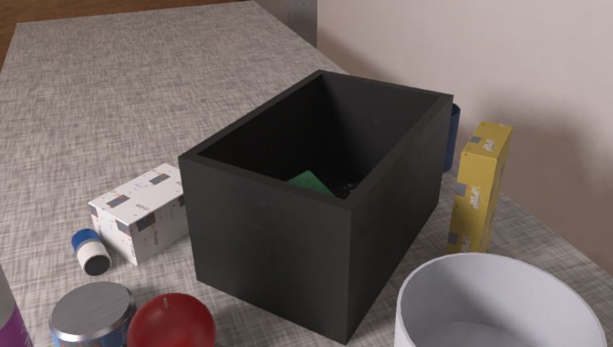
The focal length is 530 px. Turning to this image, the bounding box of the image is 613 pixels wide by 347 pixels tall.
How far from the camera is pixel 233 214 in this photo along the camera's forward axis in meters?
0.542

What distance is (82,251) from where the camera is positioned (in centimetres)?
63.5

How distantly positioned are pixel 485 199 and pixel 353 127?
255 millimetres

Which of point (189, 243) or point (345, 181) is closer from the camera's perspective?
point (189, 243)

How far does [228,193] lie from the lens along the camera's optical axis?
53.0 cm

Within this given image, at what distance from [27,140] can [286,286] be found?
655mm

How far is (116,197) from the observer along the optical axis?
67.3 centimetres

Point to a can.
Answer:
[93, 316]

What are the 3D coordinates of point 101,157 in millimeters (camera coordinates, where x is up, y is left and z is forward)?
(28, 349, 897)

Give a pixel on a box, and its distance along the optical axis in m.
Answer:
[478, 189], 0.561 m

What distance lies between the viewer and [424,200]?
2.254 feet

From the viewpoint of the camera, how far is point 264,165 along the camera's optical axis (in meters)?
0.678

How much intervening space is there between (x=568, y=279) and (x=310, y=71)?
0.779m

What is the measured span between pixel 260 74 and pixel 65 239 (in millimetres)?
658

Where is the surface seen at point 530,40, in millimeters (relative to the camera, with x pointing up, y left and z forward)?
(256, -433, 1015)

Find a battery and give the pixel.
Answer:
(91, 252)

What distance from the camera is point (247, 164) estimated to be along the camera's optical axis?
25.24 inches

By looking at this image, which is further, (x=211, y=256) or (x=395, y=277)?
(x=395, y=277)

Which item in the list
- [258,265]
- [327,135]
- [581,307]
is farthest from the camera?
[327,135]

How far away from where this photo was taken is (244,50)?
1386 millimetres
